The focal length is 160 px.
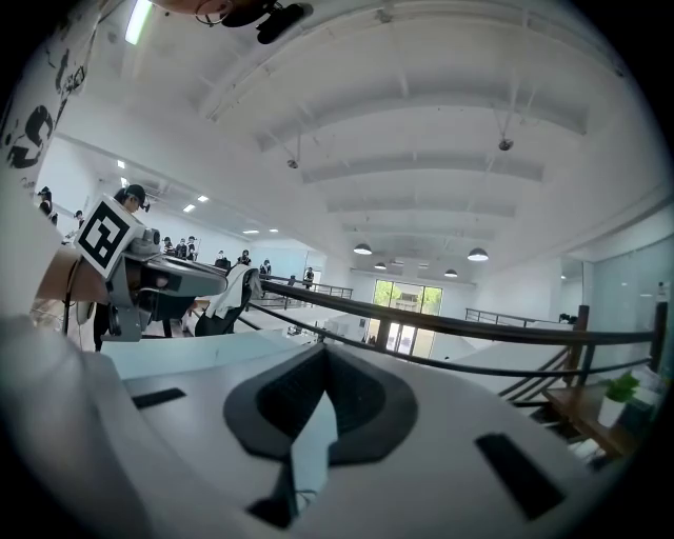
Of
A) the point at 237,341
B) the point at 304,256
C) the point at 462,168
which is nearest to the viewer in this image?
the point at 237,341

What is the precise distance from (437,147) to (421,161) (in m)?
0.45

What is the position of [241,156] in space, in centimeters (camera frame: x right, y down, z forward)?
(-184.3, -234.1, 270.4)

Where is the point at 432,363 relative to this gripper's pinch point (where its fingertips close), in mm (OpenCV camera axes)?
(536, 443, 552)

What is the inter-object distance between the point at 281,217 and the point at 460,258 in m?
6.59

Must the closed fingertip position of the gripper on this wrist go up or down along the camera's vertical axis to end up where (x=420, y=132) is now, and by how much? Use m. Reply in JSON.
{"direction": "up", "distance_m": 2.444}

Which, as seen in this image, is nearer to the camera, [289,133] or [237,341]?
[237,341]

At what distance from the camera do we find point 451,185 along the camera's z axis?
3034 mm

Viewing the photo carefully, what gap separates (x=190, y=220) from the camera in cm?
457.2

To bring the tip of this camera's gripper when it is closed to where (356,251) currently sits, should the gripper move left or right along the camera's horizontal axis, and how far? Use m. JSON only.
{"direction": "right", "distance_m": 0.808}

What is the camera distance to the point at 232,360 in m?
0.49

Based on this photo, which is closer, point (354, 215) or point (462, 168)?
point (462, 168)

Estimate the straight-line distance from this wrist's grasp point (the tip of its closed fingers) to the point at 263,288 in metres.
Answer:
1.26

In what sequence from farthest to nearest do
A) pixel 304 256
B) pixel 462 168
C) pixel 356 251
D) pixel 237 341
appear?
pixel 304 256 → pixel 356 251 → pixel 462 168 → pixel 237 341

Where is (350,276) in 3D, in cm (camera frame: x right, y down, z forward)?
(83.4, 36.8, 630.6)

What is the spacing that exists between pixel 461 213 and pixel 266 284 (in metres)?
5.15

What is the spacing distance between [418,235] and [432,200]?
4.527 ft

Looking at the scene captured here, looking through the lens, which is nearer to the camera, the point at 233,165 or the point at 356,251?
the point at 233,165

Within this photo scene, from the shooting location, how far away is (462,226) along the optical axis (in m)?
4.16

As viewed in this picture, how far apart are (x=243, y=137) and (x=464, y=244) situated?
7167mm

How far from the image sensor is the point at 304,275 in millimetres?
5441

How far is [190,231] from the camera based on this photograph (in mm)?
4591

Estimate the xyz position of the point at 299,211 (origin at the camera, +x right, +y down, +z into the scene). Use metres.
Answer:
(-0.874, -1.659, 4.507)

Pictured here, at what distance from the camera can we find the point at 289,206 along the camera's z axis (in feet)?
13.70

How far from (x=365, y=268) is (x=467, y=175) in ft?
15.02

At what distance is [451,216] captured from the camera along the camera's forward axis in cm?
390.6

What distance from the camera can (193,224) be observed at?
15.298ft
